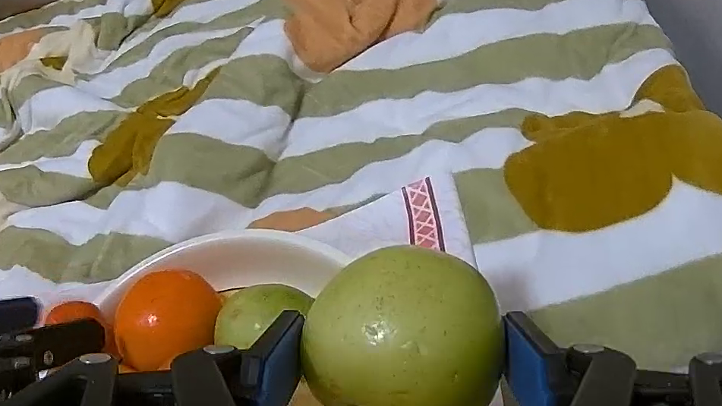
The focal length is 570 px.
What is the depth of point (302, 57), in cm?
72.4
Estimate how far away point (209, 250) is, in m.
0.284
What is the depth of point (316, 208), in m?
0.554
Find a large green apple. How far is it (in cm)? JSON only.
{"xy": [405, 336], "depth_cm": 11.6}
